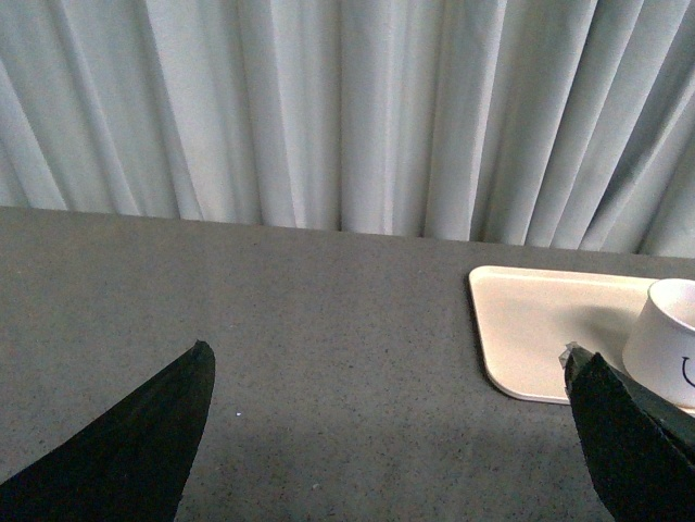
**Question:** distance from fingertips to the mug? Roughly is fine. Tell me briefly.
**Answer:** roughly 373 mm

